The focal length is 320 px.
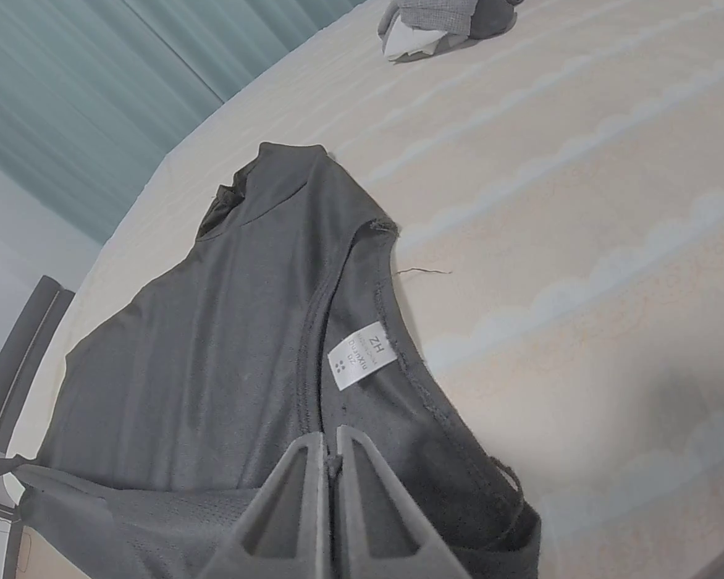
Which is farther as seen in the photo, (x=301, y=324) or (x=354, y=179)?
(x=354, y=179)

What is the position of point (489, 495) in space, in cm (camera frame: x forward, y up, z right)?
(10.0, -7.2, 4.6)

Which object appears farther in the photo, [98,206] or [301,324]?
[98,206]

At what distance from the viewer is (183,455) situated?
0.592ft

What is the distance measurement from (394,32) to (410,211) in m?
0.291

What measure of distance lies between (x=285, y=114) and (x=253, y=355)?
1.504 feet

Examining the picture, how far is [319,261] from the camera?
0.212 m

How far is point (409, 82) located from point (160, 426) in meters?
0.404

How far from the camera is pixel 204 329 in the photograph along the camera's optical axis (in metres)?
0.243

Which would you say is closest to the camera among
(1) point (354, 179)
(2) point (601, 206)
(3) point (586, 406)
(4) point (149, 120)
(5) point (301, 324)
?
(3) point (586, 406)

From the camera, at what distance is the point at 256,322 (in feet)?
0.705

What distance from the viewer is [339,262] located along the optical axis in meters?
0.198

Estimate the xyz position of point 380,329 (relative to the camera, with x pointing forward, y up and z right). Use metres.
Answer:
(0.152, -0.019, 0.009)

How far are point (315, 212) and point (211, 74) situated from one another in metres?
1.621

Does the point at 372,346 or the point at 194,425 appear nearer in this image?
the point at 372,346

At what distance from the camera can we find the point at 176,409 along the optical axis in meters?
0.209

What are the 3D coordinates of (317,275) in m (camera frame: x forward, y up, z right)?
(0.206, 0.009, -0.029)

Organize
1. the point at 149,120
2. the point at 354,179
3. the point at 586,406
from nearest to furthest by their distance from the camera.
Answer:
the point at 586,406 → the point at 354,179 → the point at 149,120

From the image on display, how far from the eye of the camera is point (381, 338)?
0.150 m

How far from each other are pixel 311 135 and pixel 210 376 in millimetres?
303

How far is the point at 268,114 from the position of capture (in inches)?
22.66

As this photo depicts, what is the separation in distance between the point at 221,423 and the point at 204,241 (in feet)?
0.745

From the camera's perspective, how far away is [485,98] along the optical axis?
8.83 inches
